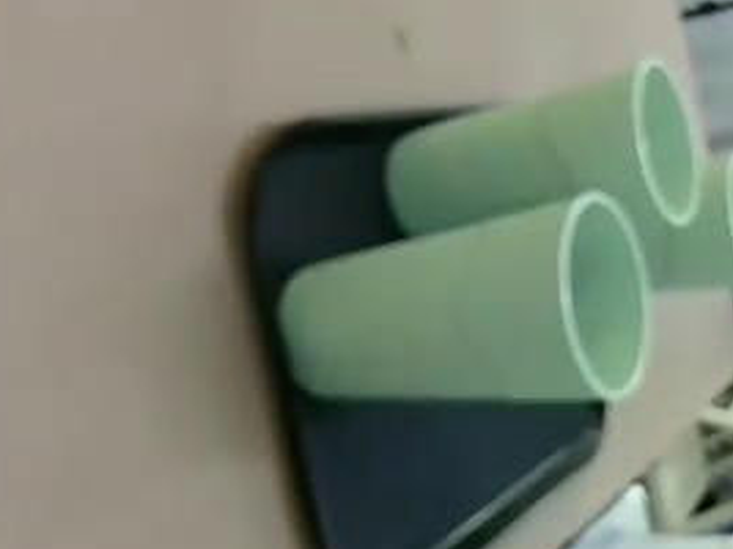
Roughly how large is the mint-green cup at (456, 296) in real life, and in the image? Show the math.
Actual span ≈ 17.1 cm
Opposite edges: (281, 296), (646, 296)
Apparent span = 646 - 281 = 365 px
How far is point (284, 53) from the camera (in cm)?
50.3
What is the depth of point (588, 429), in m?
0.74
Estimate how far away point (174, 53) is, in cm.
43.7
